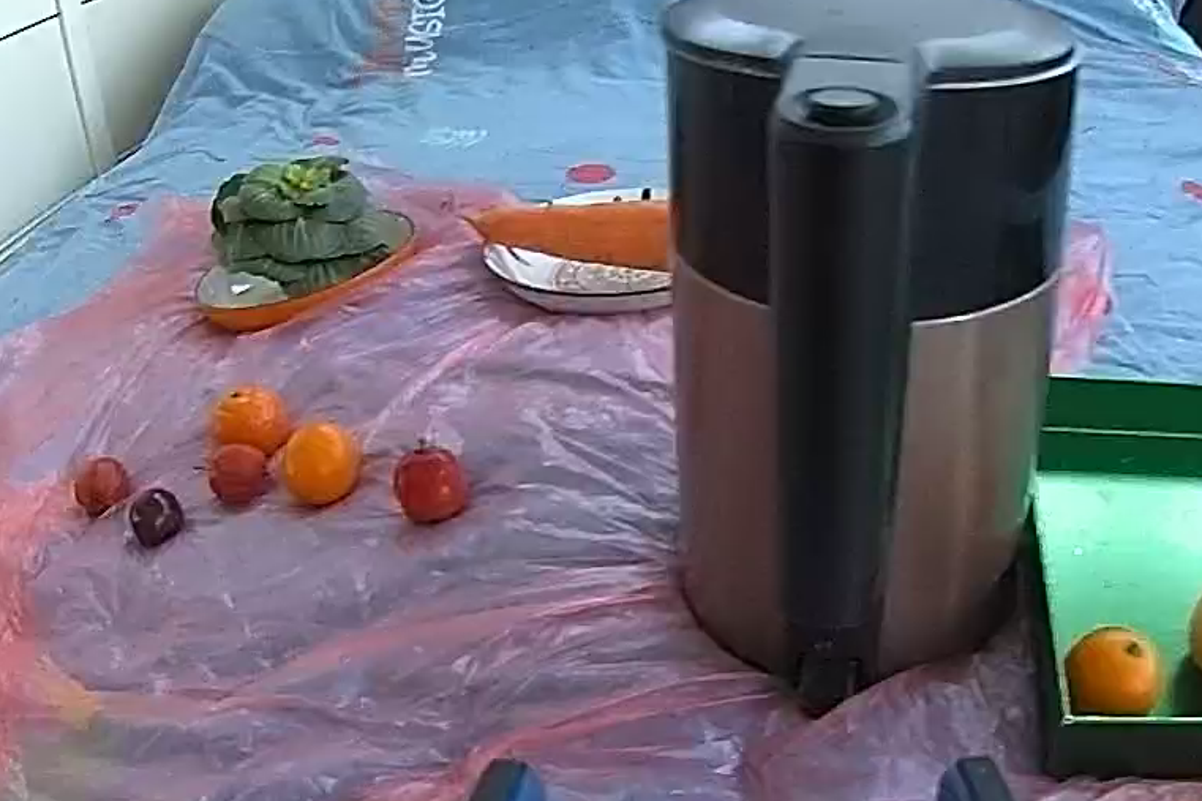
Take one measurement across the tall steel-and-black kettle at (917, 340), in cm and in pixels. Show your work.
Real size ≈ 12.3 cm
Edge pixels: (676, 348), (1050, 337)
Size in pixels = √((1050 - 676)² + (348 - 337)²) = 374 px
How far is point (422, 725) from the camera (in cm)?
34.3
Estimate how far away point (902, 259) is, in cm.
20.4
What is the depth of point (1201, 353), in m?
0.524
